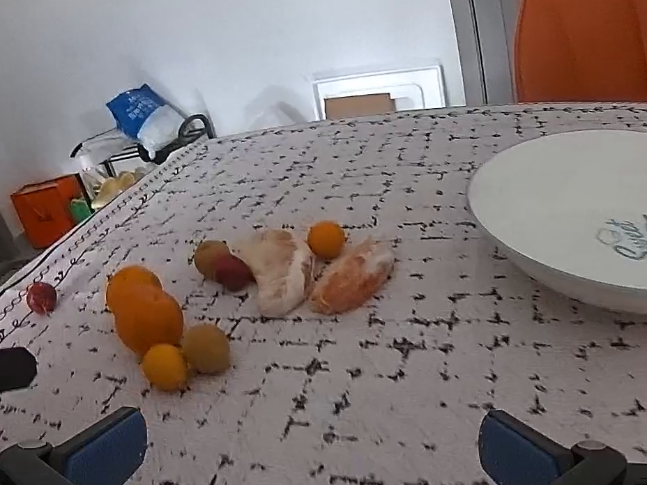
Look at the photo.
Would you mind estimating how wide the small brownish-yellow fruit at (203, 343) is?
about 1.0 inches
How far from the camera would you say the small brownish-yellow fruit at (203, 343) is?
about 10.7 inches
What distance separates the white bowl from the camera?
about 11.6 inches
